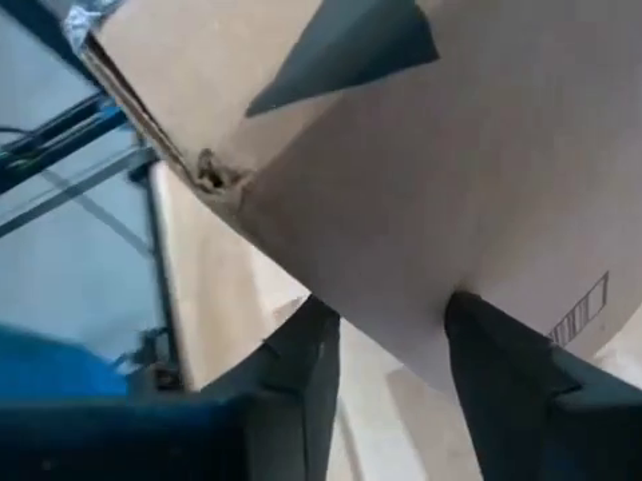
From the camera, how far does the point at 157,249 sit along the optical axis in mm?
542

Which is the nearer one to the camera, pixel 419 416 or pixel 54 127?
pixel 419 416

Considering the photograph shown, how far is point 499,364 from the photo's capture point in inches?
2.92

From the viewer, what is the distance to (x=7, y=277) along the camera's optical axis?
6.404 feet

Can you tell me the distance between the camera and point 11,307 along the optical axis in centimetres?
185.2

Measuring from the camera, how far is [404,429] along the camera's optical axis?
343mm

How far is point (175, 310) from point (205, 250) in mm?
74

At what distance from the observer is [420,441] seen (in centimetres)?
33.5

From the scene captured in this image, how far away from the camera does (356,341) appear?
0.391 m

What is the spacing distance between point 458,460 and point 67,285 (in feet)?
5.959

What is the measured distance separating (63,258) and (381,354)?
1.844m

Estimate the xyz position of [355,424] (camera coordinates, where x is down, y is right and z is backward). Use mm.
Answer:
(156, 30, -361)

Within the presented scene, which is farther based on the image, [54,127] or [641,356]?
[54,127]

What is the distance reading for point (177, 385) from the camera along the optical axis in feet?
1.387

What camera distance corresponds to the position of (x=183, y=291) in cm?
49.6

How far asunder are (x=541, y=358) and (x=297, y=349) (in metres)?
0.041

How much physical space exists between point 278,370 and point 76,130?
2.192 feet

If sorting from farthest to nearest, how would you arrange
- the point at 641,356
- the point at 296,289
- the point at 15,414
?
the point at 296,289 → the point at 641,356 → the point at 15,414

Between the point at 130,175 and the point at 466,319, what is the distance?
600 mm

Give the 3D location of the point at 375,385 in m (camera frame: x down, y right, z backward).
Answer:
(0.125, 0.047, -0.367)

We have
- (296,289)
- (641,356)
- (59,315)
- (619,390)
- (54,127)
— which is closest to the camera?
(619,390)

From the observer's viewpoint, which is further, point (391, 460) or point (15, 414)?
point (391, 460)

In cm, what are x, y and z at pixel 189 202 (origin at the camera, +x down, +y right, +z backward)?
(-4.8, -16.2, -55.3)
